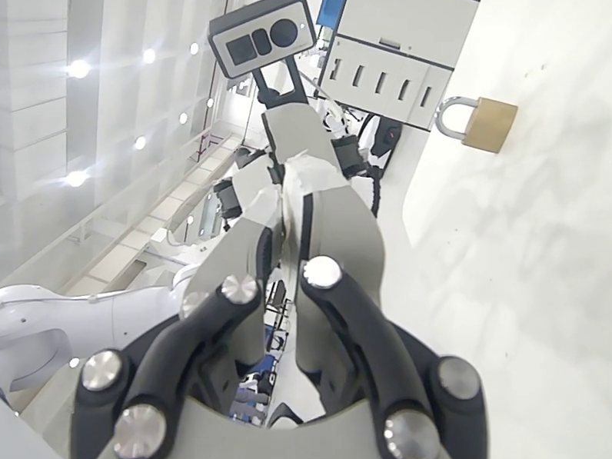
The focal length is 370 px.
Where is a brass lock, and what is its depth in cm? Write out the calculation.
Location: (492, 119)
Opposite edges: (467, 145), (480, 97)
Size in pixels = sqrt((480 - 467)^2 + (145 - 97)^2) = 50 px
Actual size: about 4.4 cm
Distance = focal length * actual size / size in pixels = 370 * 4.4 / 50 = 32.6 cm
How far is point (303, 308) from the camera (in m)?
0.088
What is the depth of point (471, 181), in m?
0.366
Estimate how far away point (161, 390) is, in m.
0.065
